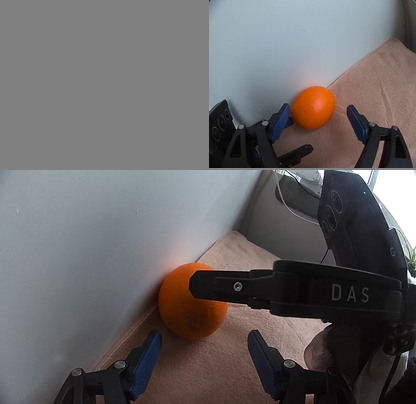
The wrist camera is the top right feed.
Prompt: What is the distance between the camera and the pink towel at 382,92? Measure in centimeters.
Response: 11.1 centimeters

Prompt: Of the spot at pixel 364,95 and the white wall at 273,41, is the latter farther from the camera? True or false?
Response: False

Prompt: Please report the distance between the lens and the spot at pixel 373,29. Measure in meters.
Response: 0.117 meters

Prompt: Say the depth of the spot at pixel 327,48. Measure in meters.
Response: 0.122 meters

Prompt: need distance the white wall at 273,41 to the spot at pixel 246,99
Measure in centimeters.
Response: 11.5 centimeters

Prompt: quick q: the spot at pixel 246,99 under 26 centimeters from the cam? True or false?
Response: True

